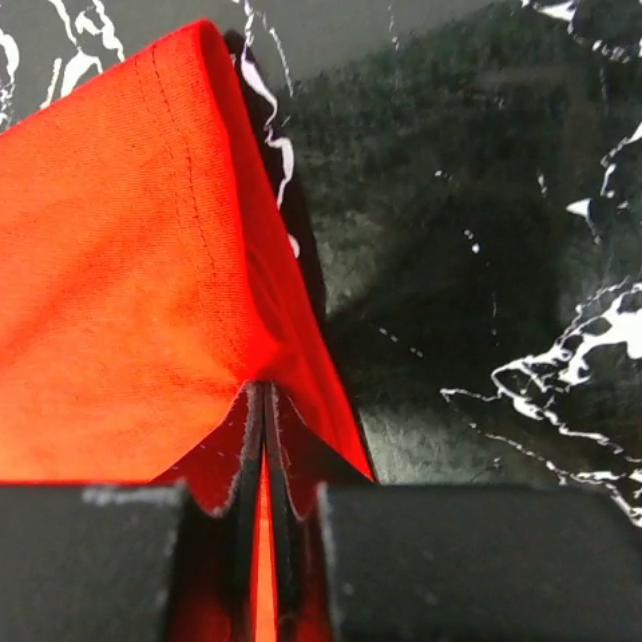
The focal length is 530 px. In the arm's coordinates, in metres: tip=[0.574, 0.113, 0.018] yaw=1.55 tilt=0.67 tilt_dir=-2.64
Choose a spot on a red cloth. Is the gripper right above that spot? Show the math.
Red cloth: pixel (59, 310)
Going straight down, the gripper lands at: (270, 387)
Offset right in the image: about -0.069 m
Offset up in the image: about 0.020 m
Image right, in the arm's axes = (cos(yaw), sin(yaw)) = (cos(1.55), sin(1.55)) = (0.021, 1.000)
Image up, in the arm's axes = (-sin(yaw), cos(yaw)) = (-1.000, 0.021)
Move = offset right * image right + offset up * image up = -0.069 * (0.021, 1.000) + 0.020 * (-1.000, 0.021) = (-0.021, -0.069) m
New position = tip + move = (0.574, 0.113) + (-0.021, -0.069) = (0.553, 0.044) m
Distance to move = sqrt((-0.021)^2 + (-0.069)^2) = 0.072 m
Lined up (within 0.02 m)? 0.072 >= 0.02, so no
